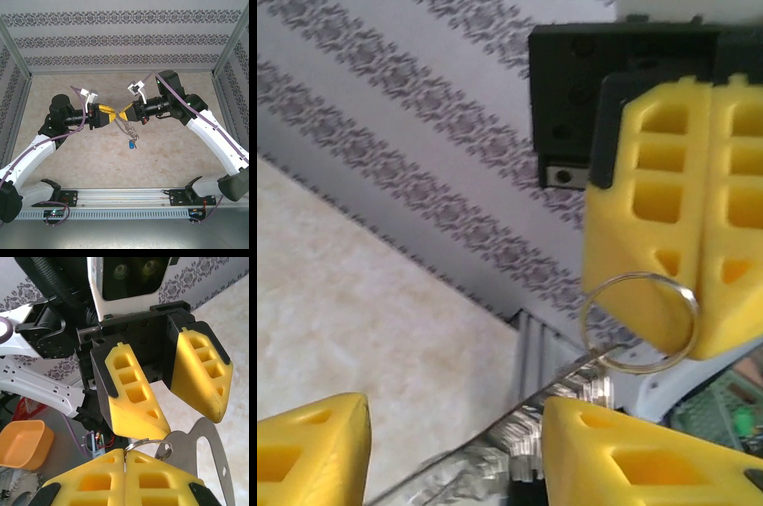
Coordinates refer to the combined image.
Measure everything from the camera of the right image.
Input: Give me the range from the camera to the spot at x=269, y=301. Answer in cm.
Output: 49.4 cm.
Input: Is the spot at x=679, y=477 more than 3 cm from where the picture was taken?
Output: Yes.
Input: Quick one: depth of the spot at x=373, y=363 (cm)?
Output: 52.6 cm.
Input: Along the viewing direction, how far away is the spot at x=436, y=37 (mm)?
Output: 665 mm.
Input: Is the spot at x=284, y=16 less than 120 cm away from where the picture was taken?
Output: Yes.
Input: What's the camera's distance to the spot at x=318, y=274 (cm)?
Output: 57.6 cm.
